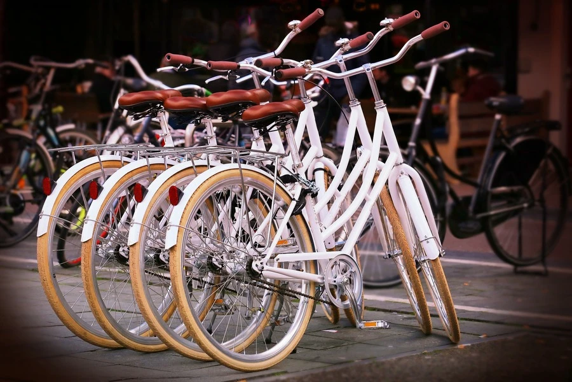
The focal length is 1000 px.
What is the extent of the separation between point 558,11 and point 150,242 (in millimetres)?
10996

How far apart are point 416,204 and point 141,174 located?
1361mm

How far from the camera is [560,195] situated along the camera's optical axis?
7.46m

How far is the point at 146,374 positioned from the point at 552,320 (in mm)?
2424

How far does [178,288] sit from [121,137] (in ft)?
13.4

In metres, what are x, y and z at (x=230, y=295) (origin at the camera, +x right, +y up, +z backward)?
(-0.25, -0.47, -4.46)

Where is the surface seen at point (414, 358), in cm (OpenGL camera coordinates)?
(59, -77, -455)

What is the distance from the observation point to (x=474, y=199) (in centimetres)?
716

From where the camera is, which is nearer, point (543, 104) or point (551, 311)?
point (551, 311)

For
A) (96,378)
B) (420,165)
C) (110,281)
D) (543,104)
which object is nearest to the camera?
(96,378)

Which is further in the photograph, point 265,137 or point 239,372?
point 265,137

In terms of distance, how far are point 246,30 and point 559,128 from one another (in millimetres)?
5772

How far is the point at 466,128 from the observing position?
42.7 ft

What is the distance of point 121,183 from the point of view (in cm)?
454

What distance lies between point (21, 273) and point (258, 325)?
117 inches

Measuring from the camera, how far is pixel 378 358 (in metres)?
4.57

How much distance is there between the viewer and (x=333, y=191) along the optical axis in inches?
191

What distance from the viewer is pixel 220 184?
4184 millimetres

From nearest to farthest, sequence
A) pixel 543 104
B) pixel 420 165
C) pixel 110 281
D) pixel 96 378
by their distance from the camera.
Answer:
pixel 96 378 → pixel 110 281 → pixel 420 165 → pixel 543 104

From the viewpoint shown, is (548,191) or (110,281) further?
(548,191)

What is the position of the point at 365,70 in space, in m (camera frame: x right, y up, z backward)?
(0.38, 0.58, -4.79)

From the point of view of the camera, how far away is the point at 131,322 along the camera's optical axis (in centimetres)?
496

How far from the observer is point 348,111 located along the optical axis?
6.38 meters
